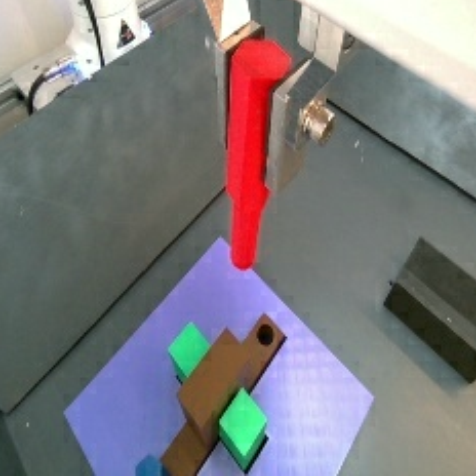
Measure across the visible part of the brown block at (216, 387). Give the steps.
Actual span ≈ 3.9 cm
Edge pixels: (191, 373), (232, 396)
Span in pixels = √((232 − 191)² + (396 − 373)²) = 47 px
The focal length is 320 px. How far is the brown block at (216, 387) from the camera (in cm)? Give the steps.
Distance = focal length × actual span / span in pixels = 320 × 3.9 / 47 = 26.6 cm
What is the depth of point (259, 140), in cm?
13.6
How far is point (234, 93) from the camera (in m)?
0.13
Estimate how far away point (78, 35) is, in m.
0.57
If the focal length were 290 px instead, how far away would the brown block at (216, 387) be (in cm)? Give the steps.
Distance = focal length × actual span / span in pixels = 290 × 3.9 / 47 = 24.1 cm
